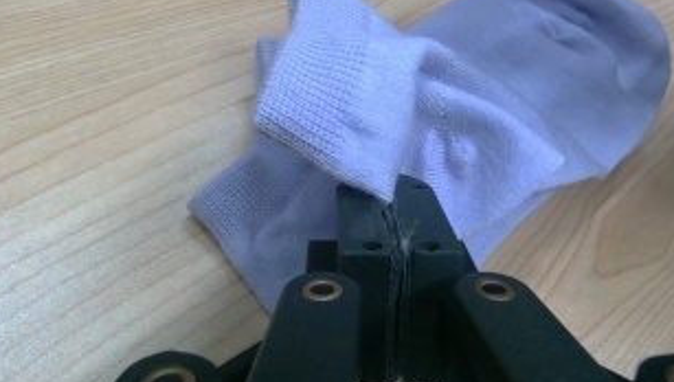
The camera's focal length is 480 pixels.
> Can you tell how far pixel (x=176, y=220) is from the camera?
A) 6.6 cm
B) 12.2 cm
B)
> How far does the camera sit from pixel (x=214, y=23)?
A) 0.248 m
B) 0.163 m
B)
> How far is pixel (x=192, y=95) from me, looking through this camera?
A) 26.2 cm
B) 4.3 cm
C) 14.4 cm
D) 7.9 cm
C)
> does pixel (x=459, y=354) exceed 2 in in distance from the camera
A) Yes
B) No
A)
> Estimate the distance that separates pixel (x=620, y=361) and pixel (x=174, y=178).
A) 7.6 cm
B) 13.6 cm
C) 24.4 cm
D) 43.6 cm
B)
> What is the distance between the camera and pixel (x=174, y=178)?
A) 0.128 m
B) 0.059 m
A)
